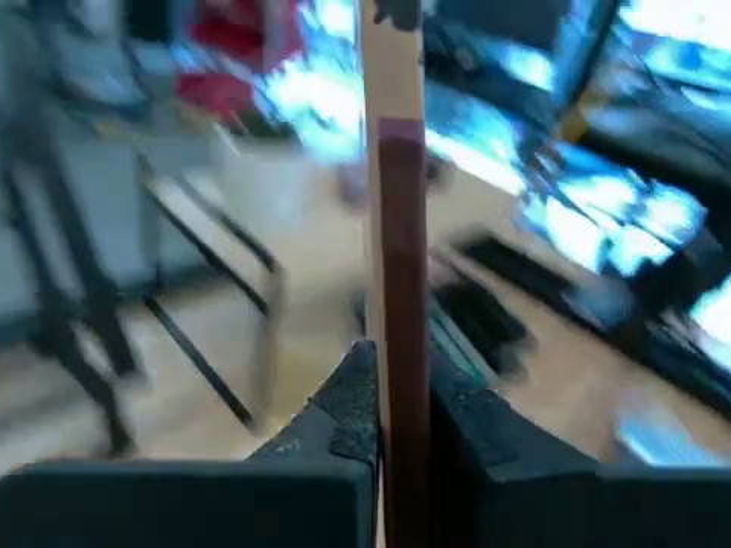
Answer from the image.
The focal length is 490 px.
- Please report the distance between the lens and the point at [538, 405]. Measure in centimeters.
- 54.8 centimeters
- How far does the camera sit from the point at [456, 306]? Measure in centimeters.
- 64.4 centimeters
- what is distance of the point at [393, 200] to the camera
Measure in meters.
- 0.065 meters
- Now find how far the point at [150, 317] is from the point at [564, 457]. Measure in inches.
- 21.4 inches
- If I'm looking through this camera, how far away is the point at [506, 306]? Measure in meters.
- 0.693 meters
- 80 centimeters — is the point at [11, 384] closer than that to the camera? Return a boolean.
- true
